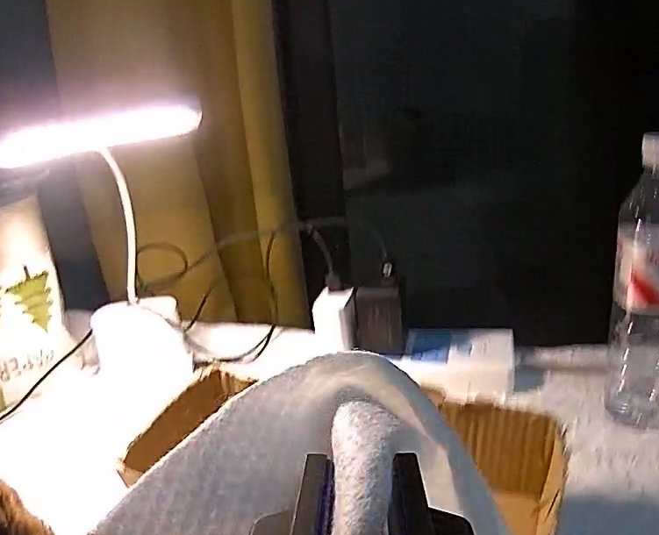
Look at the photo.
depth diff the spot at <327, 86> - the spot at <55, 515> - 482 millimetres.
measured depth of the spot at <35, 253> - 491 millimetres.
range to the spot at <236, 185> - 689 millimetres.
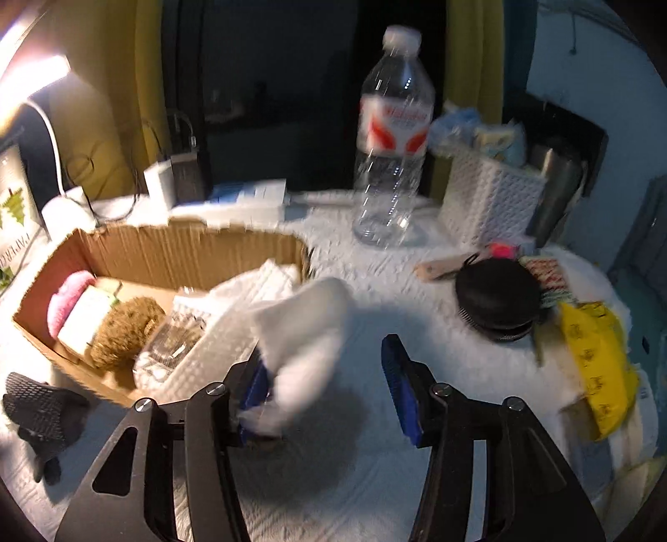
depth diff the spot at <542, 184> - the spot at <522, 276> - 36 millimetres.
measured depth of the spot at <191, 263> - 187 millimetres.
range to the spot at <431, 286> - 234 millimetres.
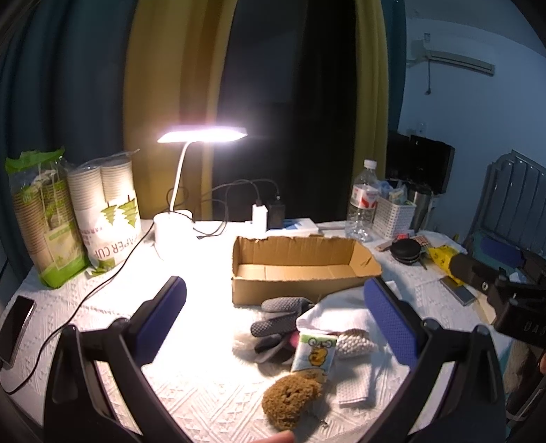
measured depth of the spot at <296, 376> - 205 millimetres.
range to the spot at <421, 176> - 1558 millimetres.
